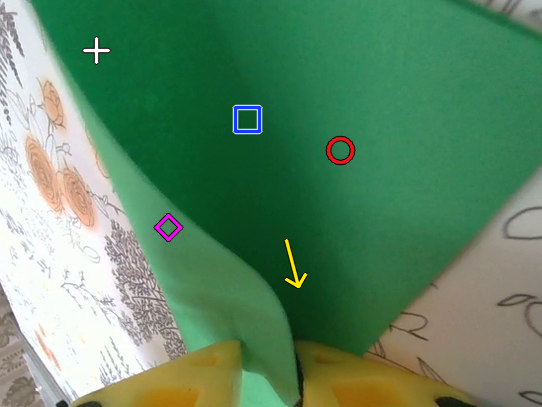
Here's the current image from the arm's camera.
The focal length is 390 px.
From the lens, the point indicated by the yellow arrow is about 0.08 meters away.
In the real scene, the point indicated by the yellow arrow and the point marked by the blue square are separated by 0.04 meters, point to point.
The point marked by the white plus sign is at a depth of 0.09 meters.
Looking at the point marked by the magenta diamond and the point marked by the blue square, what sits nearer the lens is the point marked by the blue square.
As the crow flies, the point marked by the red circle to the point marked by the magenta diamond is 0.05 meters.
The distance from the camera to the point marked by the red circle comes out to 0.06 meters.
